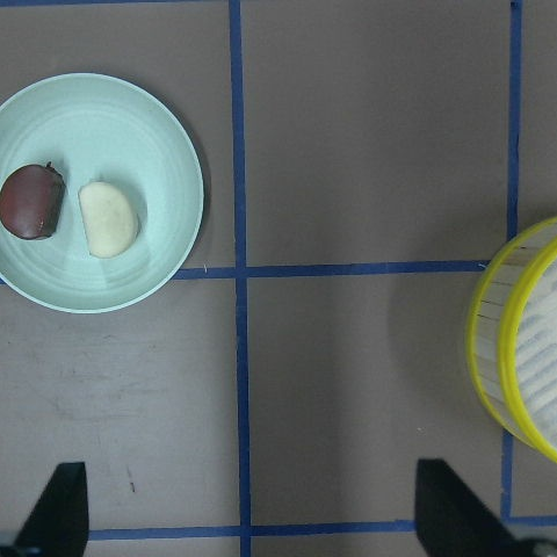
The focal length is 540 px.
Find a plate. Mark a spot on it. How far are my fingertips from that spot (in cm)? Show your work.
Where the fingertips would meet: pixel (247, 473), depth ≈ 16.0 cm
Plate: pixel (91, 124), depth ≈ 46.8 cm
Forward = object depth - fingertip depth = 46.8 - 16.0 = 30.8 cm
Right of the fingertips ≈ -11.4 cm
Down from the fingertips ≈ -19.2 cm
Distance = √(forward² + right² + down²) = √(30.8² + (-11.4)² + (-19.2)²) = 38.0 cm
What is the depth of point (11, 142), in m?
0.464
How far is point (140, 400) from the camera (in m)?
0.489
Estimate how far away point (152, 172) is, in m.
0.471
